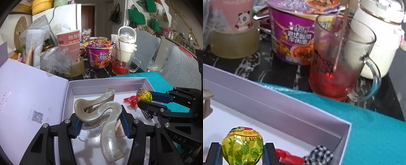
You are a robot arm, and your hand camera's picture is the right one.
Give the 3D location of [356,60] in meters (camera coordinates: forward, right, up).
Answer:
(0.244, 0.069, 0.028)

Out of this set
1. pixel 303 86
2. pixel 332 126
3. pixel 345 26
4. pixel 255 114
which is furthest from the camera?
pixel 303 86

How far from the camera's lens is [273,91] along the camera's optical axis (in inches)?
7.66

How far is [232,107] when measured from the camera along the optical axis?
0.751 feet

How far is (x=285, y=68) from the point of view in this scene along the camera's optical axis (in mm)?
342

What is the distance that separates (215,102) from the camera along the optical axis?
23.3cm

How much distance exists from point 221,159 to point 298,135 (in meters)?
0.123

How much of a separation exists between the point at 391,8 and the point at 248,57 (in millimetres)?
269

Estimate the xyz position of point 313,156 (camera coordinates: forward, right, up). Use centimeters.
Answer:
(17.6, 1.1, -6.9)

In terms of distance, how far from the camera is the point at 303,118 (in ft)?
0.653

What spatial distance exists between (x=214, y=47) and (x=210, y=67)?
0.144 meters

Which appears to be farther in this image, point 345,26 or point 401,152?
point 345,26

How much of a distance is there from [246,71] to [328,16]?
0.162 meters

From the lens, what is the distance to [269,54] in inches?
14.49

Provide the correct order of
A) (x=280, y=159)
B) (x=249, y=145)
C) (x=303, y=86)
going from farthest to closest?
(x=303, y=86) > (x=280, y=159) > (x=249, y=145)

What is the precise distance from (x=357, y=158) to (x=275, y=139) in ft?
0.335

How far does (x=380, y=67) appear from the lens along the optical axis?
0.340 meters

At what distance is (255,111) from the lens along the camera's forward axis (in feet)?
0.714

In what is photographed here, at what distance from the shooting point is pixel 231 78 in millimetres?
204

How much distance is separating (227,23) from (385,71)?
303 mm

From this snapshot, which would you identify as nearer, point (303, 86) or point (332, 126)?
point (332, 126)

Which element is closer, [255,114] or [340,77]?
[255,114]

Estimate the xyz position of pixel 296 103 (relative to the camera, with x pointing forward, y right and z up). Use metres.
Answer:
(0.192, -0.008, -0.021)
